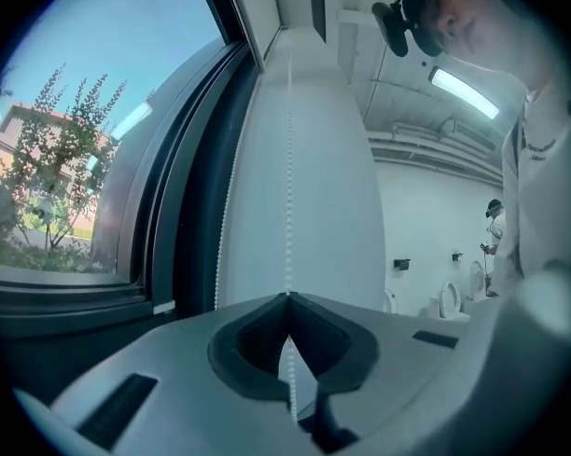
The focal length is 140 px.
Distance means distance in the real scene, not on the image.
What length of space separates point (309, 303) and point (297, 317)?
0.017 meters

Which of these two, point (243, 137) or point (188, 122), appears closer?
point (188, 122)

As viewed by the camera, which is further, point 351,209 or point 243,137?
point 243,137

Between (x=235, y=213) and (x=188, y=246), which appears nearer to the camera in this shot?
(x=188, y=246)

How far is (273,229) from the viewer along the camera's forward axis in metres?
0.189

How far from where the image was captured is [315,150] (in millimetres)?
200

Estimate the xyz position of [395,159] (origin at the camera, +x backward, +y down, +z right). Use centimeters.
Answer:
(-160.0, -97.1, 156.6)

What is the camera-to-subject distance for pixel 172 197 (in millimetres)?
143

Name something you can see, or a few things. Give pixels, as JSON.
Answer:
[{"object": "bead chain", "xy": [289, 175]}]

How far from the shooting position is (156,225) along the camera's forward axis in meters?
0.125

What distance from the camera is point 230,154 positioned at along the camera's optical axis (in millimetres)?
204

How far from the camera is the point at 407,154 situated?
58.11 inches

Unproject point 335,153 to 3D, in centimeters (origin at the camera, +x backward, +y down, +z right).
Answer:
(-19.3, -11.4, 7.6)

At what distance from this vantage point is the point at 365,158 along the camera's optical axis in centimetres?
18.3

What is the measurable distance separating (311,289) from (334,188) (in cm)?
13.6

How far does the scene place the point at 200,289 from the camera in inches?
6.05

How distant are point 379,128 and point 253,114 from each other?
2.158m

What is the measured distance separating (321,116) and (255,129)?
0.410ft
